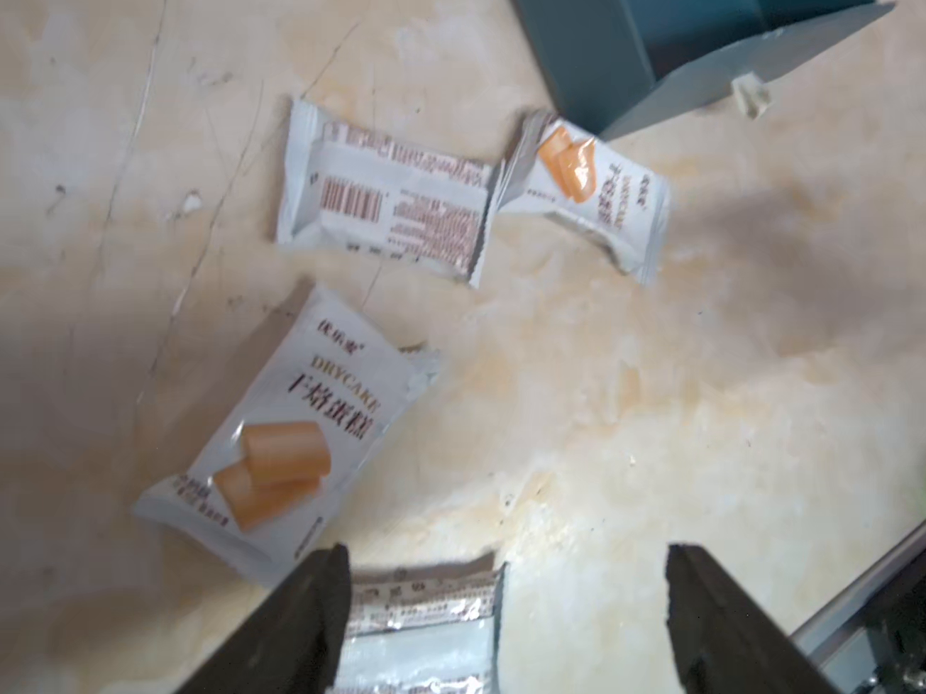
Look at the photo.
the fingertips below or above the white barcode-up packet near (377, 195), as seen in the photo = below
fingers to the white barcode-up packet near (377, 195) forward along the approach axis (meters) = 0.11
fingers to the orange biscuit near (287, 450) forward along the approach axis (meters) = 0.05
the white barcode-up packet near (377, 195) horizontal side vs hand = left
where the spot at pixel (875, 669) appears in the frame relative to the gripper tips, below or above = below
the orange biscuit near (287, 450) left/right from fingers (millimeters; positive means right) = -69
